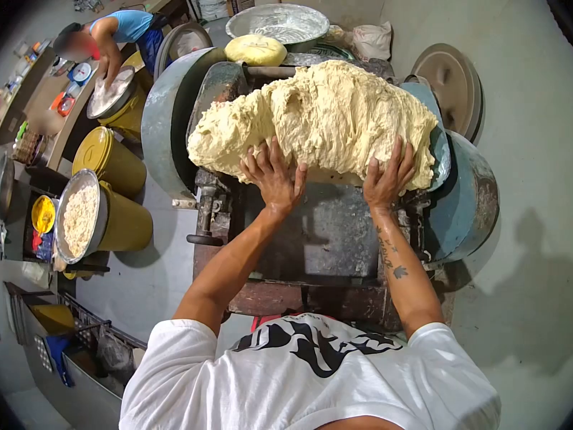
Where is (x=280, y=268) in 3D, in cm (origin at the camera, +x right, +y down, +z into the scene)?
(-2.8, 24.9, 100.8)

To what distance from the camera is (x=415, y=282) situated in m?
0.339

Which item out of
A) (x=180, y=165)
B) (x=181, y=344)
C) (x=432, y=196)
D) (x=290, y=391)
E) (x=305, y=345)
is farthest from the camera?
(x=432, y=196)

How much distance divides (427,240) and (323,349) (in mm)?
571

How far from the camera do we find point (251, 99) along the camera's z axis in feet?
1.194

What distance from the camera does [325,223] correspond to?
3.309 ft

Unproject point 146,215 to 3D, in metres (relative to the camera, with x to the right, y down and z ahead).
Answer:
(-1.033, -0.002, 1.382)

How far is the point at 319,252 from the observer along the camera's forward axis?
39.89 inches

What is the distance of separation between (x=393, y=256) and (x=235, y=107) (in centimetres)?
41.0

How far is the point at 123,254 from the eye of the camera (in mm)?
1487

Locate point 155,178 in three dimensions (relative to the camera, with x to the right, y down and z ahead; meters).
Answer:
(-0.377, -0.106, 0.545)

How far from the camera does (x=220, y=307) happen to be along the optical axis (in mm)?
343

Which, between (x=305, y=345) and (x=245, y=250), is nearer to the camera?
(x=305, y=345)

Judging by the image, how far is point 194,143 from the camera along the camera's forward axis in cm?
38.7

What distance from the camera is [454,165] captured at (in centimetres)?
48.7

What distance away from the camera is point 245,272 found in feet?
1.323

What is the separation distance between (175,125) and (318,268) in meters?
0.833

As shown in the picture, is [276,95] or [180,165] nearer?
[276,95]

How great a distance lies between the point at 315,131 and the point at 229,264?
0.978 ft

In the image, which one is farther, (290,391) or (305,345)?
(305,345)

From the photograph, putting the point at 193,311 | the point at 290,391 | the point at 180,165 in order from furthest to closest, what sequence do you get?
the point at 180,165, the point at 193,311, the point at 290,391

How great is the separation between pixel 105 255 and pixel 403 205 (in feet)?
7.525

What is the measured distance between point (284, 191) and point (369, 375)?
14.08 inches
